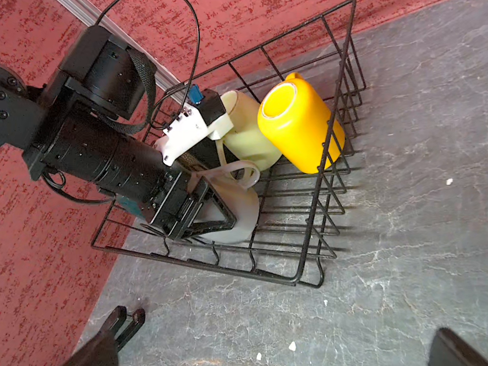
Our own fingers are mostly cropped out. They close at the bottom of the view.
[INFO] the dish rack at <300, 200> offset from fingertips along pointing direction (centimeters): 33.1
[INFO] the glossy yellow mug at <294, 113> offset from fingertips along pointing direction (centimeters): 29.2
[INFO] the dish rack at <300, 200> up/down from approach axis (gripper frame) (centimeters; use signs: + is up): -15.7
